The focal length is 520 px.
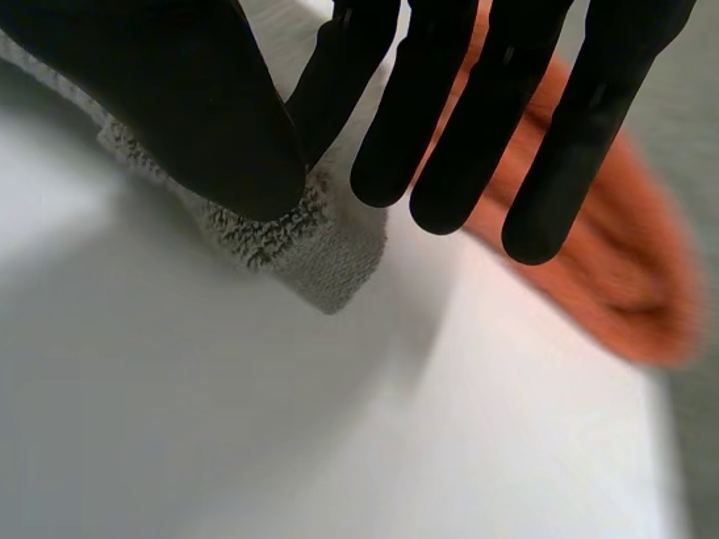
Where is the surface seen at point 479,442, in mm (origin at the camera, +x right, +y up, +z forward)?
(42, -61, 185)

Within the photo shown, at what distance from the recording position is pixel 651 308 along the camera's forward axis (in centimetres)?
25.6

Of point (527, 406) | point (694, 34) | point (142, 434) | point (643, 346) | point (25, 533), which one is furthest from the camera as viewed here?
point (694, 34)

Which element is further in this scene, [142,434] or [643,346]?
[643,346]

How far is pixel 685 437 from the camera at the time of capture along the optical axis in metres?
0.792

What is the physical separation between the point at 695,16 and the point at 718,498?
75.3 centimetres

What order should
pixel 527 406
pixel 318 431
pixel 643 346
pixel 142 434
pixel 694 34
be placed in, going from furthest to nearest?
pixel 694 34, pixel 643 346, pixel 527 406, pixel 318 431, pixel 142 434

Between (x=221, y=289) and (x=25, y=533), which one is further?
(x=221, y=289)

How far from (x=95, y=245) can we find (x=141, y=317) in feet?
0.077

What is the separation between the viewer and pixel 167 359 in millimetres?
134

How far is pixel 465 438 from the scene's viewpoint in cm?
18.2

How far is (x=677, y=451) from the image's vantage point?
804mm

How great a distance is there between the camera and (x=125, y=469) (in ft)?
0.377

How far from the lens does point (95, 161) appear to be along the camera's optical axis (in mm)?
152

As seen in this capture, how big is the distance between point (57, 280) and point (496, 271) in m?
0.189

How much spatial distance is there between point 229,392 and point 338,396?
0.035 metres

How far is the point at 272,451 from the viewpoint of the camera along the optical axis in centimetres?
13.7

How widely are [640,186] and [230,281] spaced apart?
183 mm

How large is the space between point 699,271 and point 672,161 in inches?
6.21

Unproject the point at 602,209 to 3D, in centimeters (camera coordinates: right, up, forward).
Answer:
(11.3, 2.8, 23.6)

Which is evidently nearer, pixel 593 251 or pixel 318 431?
pixel 318 431

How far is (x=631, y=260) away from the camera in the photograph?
243 mm

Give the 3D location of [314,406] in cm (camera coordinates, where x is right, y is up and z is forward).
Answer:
(-1.3, -4.0, 15.3)
